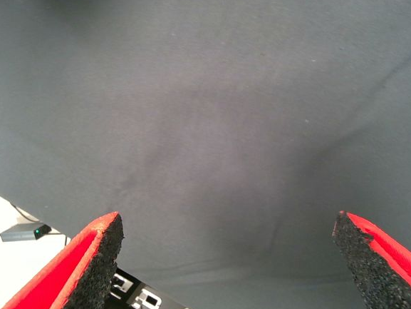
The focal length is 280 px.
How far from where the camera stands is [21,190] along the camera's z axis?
225 millimetres

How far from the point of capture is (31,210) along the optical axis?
0.745ft

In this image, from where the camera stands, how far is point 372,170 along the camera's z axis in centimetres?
16.7

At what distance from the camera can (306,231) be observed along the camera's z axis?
7.20 inches

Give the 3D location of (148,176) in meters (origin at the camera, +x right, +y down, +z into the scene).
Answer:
(-0.042, 0.016, 0.199)

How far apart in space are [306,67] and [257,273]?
5.65 inches

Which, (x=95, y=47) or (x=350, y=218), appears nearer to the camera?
(x=350, y=218)

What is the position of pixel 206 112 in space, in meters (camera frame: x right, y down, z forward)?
(0.000, -0.027, 0.181)

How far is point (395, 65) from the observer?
0.502ft

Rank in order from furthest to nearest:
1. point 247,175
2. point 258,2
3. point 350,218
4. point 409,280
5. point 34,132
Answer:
point 34,132, point 247,175, point 258,2, point 350,218, point 409,280

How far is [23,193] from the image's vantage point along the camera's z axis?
226 mm

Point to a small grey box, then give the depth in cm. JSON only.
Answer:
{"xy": [23, 232], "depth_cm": 137.9}

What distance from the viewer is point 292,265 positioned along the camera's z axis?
0.624 ft

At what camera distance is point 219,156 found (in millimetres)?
185

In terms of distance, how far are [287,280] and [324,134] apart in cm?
10.5

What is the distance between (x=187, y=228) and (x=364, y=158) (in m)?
0.127

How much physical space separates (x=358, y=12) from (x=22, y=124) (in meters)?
0.242

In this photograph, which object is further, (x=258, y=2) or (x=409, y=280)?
(x=258, y=2)
